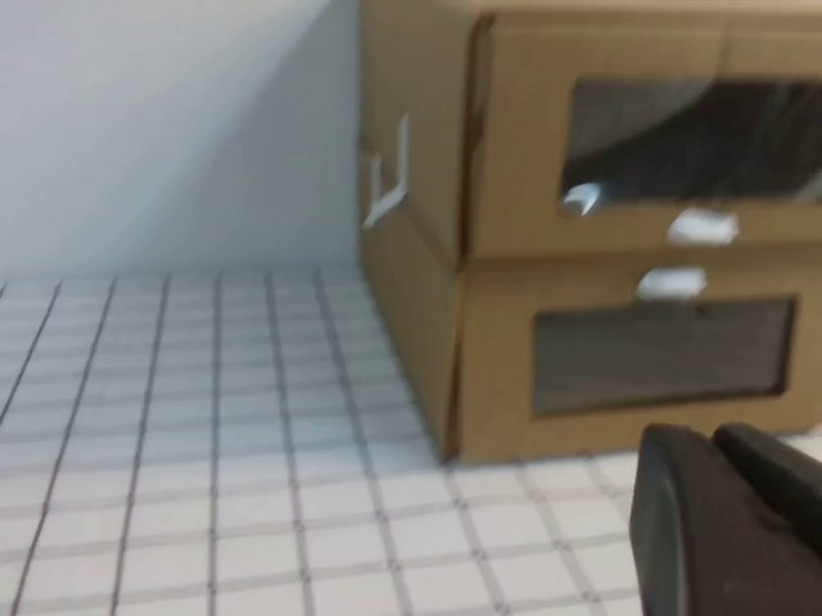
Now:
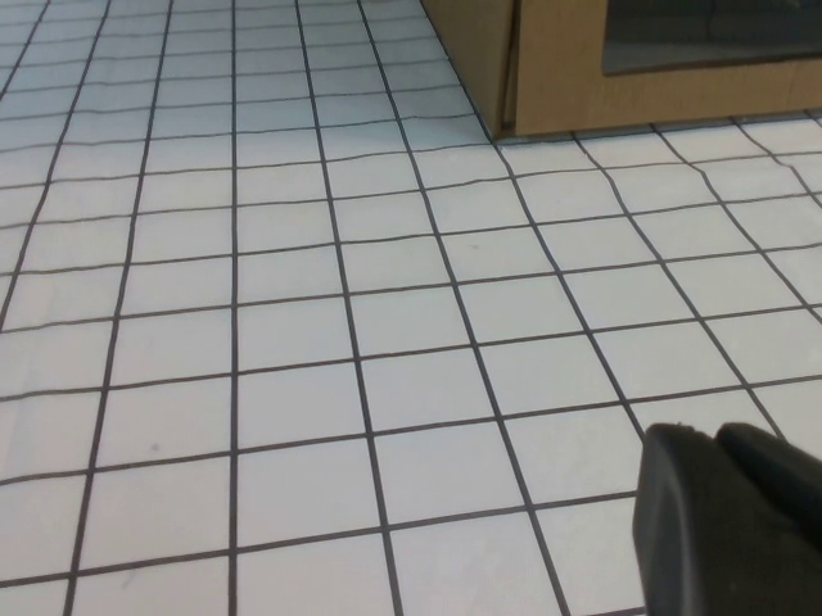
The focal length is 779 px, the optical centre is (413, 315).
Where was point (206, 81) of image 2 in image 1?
[191, 399]
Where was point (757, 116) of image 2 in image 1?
hidden
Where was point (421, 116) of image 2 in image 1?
[381, 436]
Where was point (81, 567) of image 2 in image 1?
out of view
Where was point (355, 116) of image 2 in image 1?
[322, 436]
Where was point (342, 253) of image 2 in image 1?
[308, 589]
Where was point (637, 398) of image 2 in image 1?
out of view
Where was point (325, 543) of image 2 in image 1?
out of view
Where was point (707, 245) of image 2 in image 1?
[628, 581]
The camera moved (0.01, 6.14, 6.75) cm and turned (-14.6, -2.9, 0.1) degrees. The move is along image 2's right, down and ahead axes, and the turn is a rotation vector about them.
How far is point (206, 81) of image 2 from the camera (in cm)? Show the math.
In image 1: (191, 399)
Lens distortion: small
Without the rotation = (191, 399) rotated by (14.6, 2.9, -0.1) degrees = (232, 200)
Shift in y = 200 − 81 = 119 px
Pixels from centre = 200 − 315 = -115 px
Depth = (focal length × move down − pixels from centre × move ahead) ÷ shift = (779 × 6.14 − (-115) × 6.75) ÷ 119 = (4783.06 − (-776.25)) ÷ 119 = 5559.31 ÷ 119 = 46.7 cm
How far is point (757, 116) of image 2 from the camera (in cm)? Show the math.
In image 1: hidden, so can't triangulate
Depth ≈ 43.3 cm
